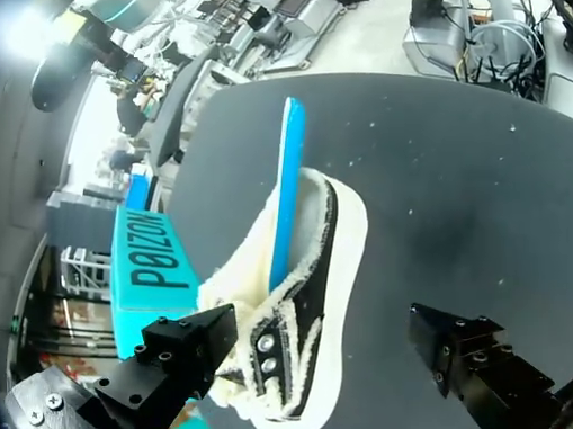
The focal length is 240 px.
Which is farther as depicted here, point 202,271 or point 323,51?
point 323,51

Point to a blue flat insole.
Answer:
(285, 186)

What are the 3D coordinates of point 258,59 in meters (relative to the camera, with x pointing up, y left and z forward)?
(1.602, 0.348, 2.076)

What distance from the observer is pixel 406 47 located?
66.5 cm

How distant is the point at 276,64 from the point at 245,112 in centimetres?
171.8

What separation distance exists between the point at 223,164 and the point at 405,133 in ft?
1.021

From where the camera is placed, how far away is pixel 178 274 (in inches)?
15.08

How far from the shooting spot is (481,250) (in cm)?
11.6

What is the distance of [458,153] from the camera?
13.8 centimetres

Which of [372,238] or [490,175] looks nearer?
[490,175]

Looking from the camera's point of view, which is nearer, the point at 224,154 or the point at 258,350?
the point at 258,350

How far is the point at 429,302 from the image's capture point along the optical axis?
0.443 feet

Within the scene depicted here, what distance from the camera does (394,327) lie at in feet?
0.489

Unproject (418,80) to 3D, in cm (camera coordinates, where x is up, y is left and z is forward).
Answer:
(12.8, -11.7, 17.1)

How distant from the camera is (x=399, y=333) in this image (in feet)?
0.476

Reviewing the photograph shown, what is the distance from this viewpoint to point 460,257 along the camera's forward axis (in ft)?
0.412

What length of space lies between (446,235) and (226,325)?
5.80 inches

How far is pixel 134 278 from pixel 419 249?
0.381 meters
